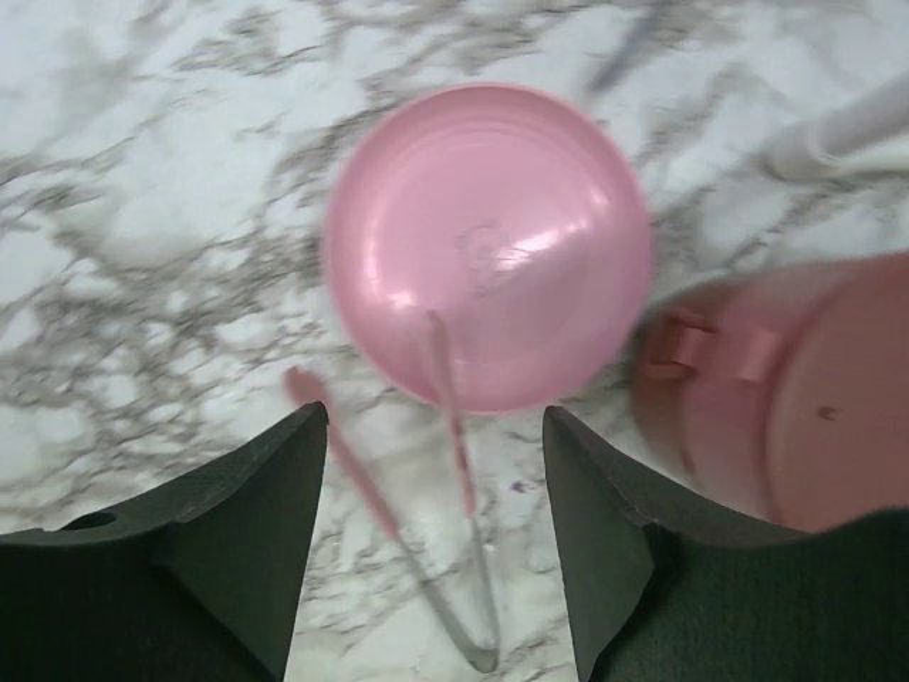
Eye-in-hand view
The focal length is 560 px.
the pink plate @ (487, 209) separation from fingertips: 24 cm.
